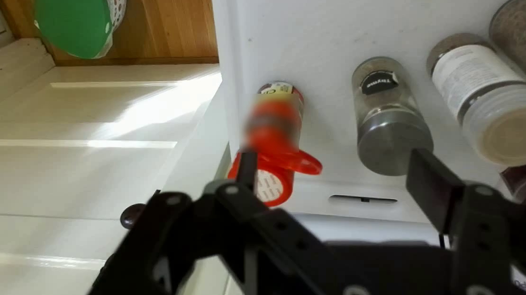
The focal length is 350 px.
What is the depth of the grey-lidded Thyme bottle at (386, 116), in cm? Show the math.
Actual size ≈ 4.1 cm
Edge pixels: (356, 128), (417, 104)
Size in the image = sqrt((417 - 356)^2 + (128 - 104)^2) = 66 px
Distance from the camera = focal length * actual size / size in the image = 350 * 4.1 / 66 = 21.7 cm
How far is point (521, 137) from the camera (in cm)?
18.4
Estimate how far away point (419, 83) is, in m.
0.284
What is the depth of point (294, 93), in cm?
29.5
